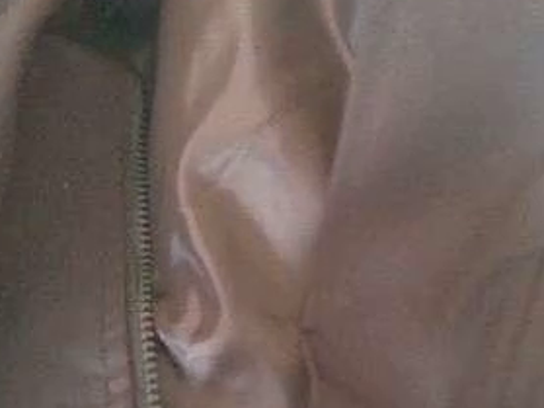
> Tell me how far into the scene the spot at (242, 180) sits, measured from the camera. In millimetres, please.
Around 237 millimetres.
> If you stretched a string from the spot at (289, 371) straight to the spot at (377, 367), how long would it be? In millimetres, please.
Around 25 millimetres.
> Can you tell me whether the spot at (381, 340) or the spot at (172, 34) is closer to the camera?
The spot at (381, 340).
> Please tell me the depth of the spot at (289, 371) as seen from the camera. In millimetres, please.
Around 218 millimetres.
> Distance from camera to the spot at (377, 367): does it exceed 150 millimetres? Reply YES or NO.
YES.
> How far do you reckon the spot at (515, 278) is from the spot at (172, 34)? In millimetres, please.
Around 141 millimetres.
